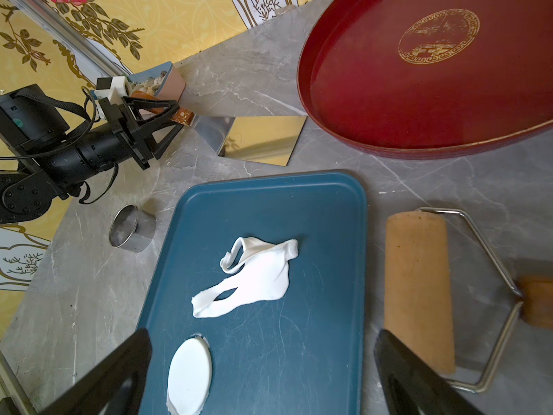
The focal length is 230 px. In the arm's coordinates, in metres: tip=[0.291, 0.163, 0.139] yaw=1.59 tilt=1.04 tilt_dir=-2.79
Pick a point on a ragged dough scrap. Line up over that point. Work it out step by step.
Ragged dough scrap: at (253, 276)
Where the gripper would land: (336, 343)
Error right in the picture ≈ -0.074 m
Error up in the picture ≈ 0.056 m
Picture right, in the arm's axes = (cos(yaw), sin(yaw)) = (cos(1.59), sin(1.59)) = (-0.019, 1.000)
Picture up, in the arm's axes = (-sin(yaw), cos(yaw)) = (-1.000, -0.019)
Move = error right × picture right + error up × picture up = -0.074 × (-0.019, 1.000) + 0.056 × (-1.000, -0.019) = (-0.055, -0.075) m
Goal = tip + move = (0.291, 0.163) + (-0.055, -0.075) = (0.236, 0.088) m
Length of the move = √((-0.055)² + (-0.075)²) = 0.093 m
Lined up already (within 0.02 m)? 0.093 ≥ 0.02, so no
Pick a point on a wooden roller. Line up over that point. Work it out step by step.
Wooden roller: at (417, 288)
Where the gripper would land: (336, 343)
Error right in the picture ≈ 0.065 m
Error up in the picture ≈ 0.030 m
Picture right, in the arm's axes = (cos(yaw), sin(yaw)) = (cos(1.59), sin(1.59)) = (-0.019, 1.000)
Picture up, in the arm's axes = (-sin(yaw), cos(yaw)) = (-1.000, -0.019)
Move = error right × picture right + error up × picture up = 0.065 × (-0.019, 1.000) + 0.030 × (-1.000, -0.019) = (-0.031, 0.064) m
Goal = tip + move = (0.291, 0.163) + (-0.031, 0.064) = (0.260, 0.227) m
Length of the move = √((-0.031)² + 0.064²) = 0.071 m
Lined up already (within 0.02 m)? 0.071 ≥ 0.02, so no
